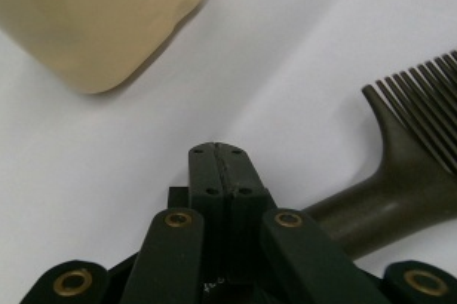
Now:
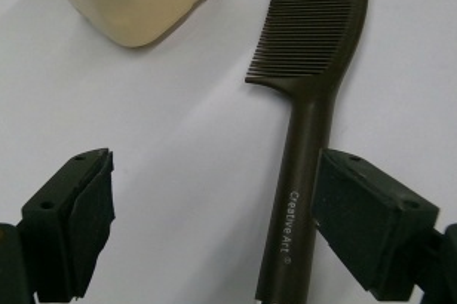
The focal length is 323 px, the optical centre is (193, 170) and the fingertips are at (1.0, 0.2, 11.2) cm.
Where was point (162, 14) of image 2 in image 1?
[130, 46]
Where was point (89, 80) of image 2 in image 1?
[39, 141]
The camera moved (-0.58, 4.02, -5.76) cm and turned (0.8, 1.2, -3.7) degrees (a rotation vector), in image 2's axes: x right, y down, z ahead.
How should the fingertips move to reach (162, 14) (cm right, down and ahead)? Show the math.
Match in image 1: (130, 46)
Lens distortion: small
Without the rotation = (130, 46) rotated by (-0.8, -1.2, 3.7) degrees = (131, 47)
Shift in y = 47 - 14 = 33 px
Pixels from centre = 47 - 170 = -123 px
Depth = (focal length * move down - pixels from centre * move ahead) / shift = (323 * 4.02 - (-123) * (-5.76)) / 33 = (1298.46 - 708.48) / 33 = 589.98 / 33 = 17.9 cm
Right of the camera = (x - centre x) * depth / focal length = (162 - 193) * 17.9 / 323 = -1.7 cm
Down from the camera = (y - centre y) * depth / focal length = (14 - 170) * 17.9 / 323 = -8.6 cm
Offset = (right, down, depth) - fingertips = (-1.7, -8.6, 17.9) - (1.0, 0.2, 11.2) = (-2.7, -8.8, 6.7) cm
Would closing now pinch that exact spot? no
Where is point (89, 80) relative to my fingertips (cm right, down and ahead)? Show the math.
Match in image 1: (39, 141)
Lens distortion: small
Without the rotation = (39, 141) rotated by (-0.8, -1.2, 3.7) degrees = (33, 135)
Shift in x = 33 - 89 = -56 px
Pixels from centre = 33 - 193 = -160 px
Depth = (focal length * move right - pixels from centre * move ahead) / shift = (323 * (-0.58) - (-160) * (-5.76)) / (-56) = (-187.34 - 921.6) / (-56) = -1108.94 / (-56) = 19.8 cm
Right of the camera = (x - centre x) * depth / focal length = (89 - 193) * 19.8 / 323 = -6.4 cm
Down from the camera = (y - centre y) * depth / focal length = (80 - 170) * 19.8 / 323 = -5.5 cm
Offset = (right, down, depth) - fingertips = (-6.4, -5.5, 19.8) - (1.0, 0.2, 11.2) = (-7.4, -5.7, 8.6) cm
Would closing now pinch that exact spot? no
